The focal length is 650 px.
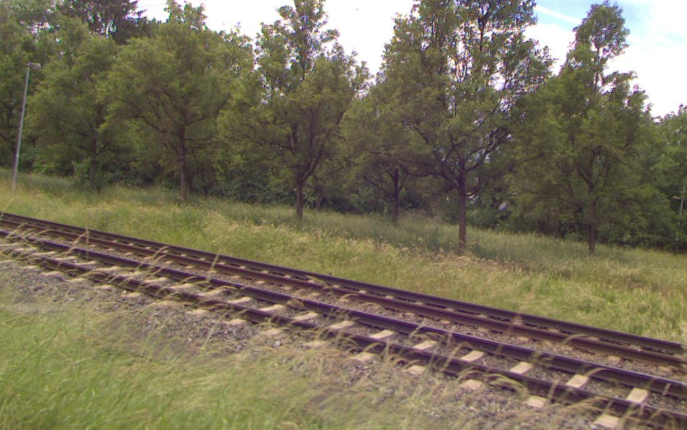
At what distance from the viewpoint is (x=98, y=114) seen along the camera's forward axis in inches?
1354

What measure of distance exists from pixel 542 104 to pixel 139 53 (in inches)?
675

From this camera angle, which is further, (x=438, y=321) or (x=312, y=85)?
(x=312, y=85)

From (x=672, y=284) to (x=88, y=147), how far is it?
3026 cm

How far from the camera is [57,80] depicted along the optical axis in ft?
112

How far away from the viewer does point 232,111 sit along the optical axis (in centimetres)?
2695

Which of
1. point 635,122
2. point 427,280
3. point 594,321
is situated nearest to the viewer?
point 594,321

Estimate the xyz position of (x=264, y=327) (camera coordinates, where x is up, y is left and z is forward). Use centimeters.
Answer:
(-134, 97, 817)

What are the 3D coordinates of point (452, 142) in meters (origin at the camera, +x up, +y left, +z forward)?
(2.28, -3.57, 21.22)

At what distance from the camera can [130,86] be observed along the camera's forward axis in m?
31.0

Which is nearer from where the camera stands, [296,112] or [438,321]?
[438,321]

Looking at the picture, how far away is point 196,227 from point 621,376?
54.9 ft

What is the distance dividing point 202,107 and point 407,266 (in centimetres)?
1814

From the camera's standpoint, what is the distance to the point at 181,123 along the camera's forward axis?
3096 centimetres

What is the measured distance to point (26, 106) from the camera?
4087cm

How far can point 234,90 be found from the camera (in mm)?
32187

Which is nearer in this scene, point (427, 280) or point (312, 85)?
point (427, 280)

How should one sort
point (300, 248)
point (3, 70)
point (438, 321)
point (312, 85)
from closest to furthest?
point (438, 321) → point (300, 248) → point (312, 85) → point (3, 70)

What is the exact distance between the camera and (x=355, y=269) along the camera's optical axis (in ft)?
57.3

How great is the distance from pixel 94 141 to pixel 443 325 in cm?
3149

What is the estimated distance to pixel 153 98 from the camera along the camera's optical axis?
3321 centimetres

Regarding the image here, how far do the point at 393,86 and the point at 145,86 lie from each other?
471 inches

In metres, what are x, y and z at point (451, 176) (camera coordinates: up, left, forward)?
(1.32, -3.92, 23.41)
